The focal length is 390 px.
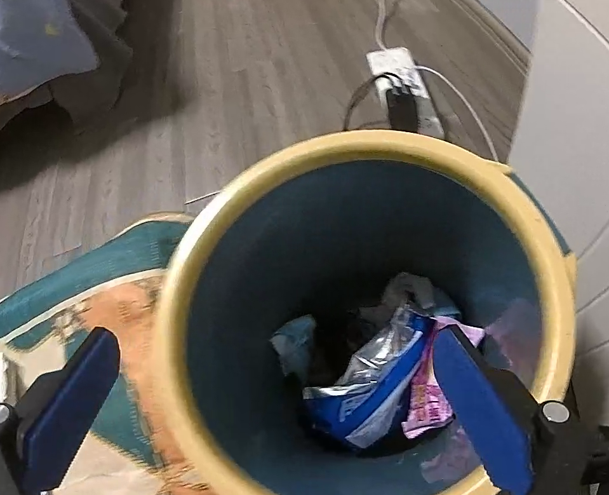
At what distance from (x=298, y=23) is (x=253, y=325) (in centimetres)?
73.3

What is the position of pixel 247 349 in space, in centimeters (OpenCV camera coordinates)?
(-4.7, 8.6, 32.1)

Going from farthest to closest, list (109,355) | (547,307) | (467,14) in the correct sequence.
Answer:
1. (467,14)
2. (547,307)
3. (109,355)

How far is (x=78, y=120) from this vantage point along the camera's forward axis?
0.83 meters

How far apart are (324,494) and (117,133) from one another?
0.83 meters

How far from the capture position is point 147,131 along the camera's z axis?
75.2 cm

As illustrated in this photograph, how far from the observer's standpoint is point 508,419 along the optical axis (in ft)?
0.23

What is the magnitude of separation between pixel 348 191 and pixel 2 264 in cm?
86.0

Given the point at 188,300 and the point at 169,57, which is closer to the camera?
the point at 188,300

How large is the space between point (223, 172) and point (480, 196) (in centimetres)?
49.2

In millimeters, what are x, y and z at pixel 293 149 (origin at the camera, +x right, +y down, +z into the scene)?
(-8, -69, 272)

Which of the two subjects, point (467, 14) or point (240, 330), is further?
point (467, 14)

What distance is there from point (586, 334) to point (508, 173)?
243 mm

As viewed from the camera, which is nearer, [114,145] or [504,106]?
[504,106]

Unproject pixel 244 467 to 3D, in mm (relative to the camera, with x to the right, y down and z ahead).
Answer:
(-34, 134, 208)

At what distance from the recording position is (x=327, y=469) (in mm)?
264

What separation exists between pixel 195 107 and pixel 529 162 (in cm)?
62.6

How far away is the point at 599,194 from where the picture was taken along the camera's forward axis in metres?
0.26

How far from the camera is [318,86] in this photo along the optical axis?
677 millimetres

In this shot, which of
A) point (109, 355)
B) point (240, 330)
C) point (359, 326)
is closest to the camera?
point (109, 355)

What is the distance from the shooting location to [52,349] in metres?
0.29

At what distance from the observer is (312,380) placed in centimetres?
37.8

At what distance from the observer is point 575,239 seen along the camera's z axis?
0.32 metres
